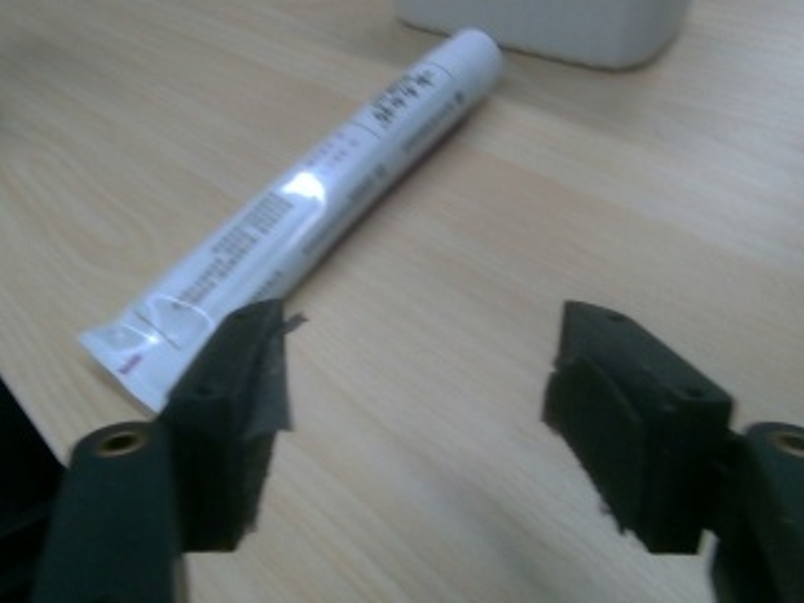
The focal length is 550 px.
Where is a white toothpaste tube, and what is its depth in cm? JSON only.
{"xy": [260, 255], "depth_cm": 18.3}
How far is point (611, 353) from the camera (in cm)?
8.2
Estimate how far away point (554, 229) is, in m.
0.196
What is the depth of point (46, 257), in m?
0.229
